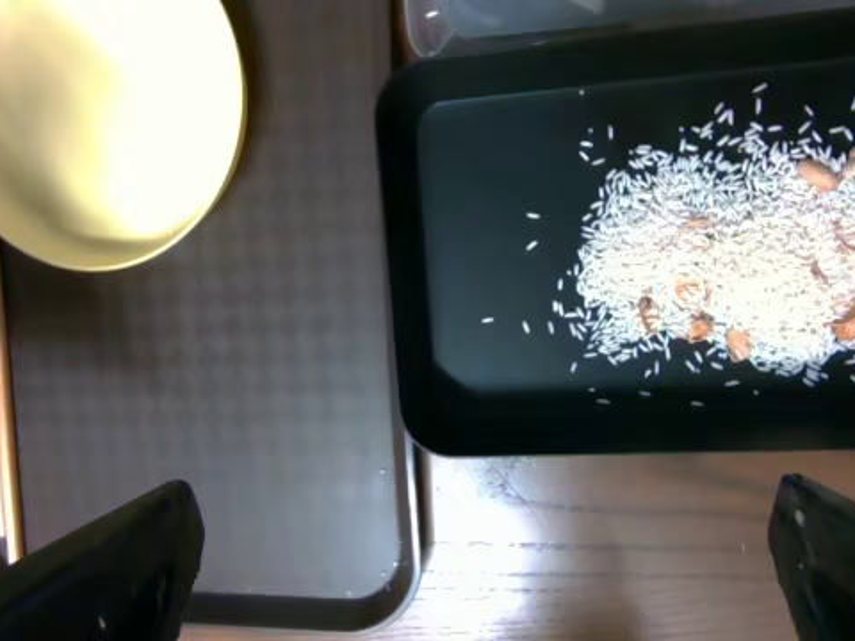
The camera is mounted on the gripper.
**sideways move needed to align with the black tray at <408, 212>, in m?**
0.036 to the left

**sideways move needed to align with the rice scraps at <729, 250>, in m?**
0.125 to the right

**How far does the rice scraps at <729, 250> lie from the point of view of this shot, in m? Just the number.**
0.284

